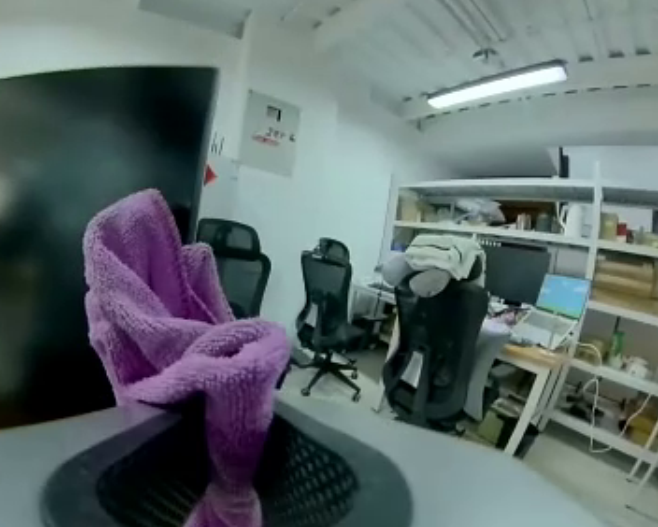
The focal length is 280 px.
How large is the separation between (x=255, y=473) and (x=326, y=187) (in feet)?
8.334

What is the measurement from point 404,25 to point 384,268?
6.326 ft

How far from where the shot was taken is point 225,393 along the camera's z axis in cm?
6.1

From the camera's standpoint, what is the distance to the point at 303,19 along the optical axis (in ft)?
6.028

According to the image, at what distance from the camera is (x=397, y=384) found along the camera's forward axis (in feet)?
4.445

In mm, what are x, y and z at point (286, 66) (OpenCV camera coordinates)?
(-242, -1513, 1899)

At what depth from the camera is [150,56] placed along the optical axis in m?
1.386

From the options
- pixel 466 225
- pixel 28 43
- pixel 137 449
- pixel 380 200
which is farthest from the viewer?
pixel 380 200

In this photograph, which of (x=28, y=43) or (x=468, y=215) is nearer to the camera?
(x=28, y=43)

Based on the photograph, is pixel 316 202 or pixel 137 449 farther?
pixel 316 202

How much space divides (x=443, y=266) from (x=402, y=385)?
612mm

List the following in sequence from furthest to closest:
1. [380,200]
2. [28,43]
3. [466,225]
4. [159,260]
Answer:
[380,200] > [466,225] > [28,43] > [159,260]

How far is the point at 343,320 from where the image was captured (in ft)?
6.256

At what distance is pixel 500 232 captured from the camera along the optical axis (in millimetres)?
2248

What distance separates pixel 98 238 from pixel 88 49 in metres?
2.231

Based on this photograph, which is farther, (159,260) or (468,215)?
(468,215)

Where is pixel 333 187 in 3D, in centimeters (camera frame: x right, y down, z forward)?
(5.8, -68.5, 257.0)

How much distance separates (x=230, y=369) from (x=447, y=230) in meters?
2.846

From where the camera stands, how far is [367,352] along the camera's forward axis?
114.33 inches

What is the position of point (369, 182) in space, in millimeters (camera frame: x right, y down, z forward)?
(425, -814, 2884)

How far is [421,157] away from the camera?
344.4 centimetres

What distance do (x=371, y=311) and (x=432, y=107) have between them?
2.270m

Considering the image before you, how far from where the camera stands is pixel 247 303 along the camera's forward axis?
49.78 inches
